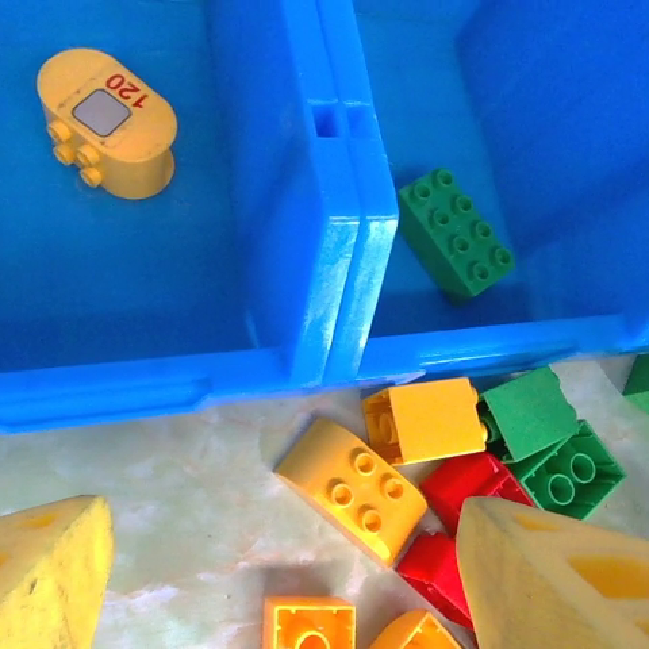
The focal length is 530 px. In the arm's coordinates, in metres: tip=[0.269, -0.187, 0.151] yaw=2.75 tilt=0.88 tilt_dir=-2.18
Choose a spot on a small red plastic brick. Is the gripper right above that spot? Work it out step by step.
Small red plastic brick: at (477, 473)
Going straight down, the gripper lands at: (204, 502)
Gap right in the picture: about 0.117 m
Gap up in the picture: about 0.013 m
Picture right, in the arm's axes = (cos(yaw), sin(yaw)) = (cos(2.75), sin(2.75)) = (-0.924, 0.382)
Picture up, in the arm's axes = (-sin(yaw), cos(yaw)) = (-0.382, -0.924)
Move = gap right * picture right + gap up * picture up = 0.117 * (-0.924, 0.382) + 0.013 * (-0.382, -0.924) = (-0.113, 0.033) m
Target = tip + move = (0.269, -0.187) + (-0.113, 0.033) = (0.156, -0.154) m
Distance to move = sqrt((-0.113)^2 + 0.033^2) = 0.118 m
Lined up (within 0.02 m)? 0.118 >= 0.02, so no
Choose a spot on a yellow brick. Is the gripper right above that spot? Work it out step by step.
Yellow brick: at (361, 494)
Going straight down, the gripper lands at: (204, 502)
Gap right in the picture: about 0.062 m
Gap up in the picture: about 0.004 m
Picture right, in the arm's axes = (cos(yaw), sin(yaw)) = (cos(2.75), sin(2.75)) = (-0.924, 0.382)
Picture up, in the arm's axes = (-sin(yaw), cos(yaw)) = (-0.382, -0.924)
Move = gap right * picture right + gap up * picture up = 0.062 * (-0.924, 0.382) + 0.004 * (-0.382, -0.924) = (-0.059, 0.020) m
Target = tip + move = (0.269, -0.187) + (-0.059, 0.020) = (0.210, -0.167) m
Distance to move = sqrt((-0.059)^2 + 0.020^2) = 0.062 m
Lined up (within 0.02 m)? 0.062 >= 0.02, so no
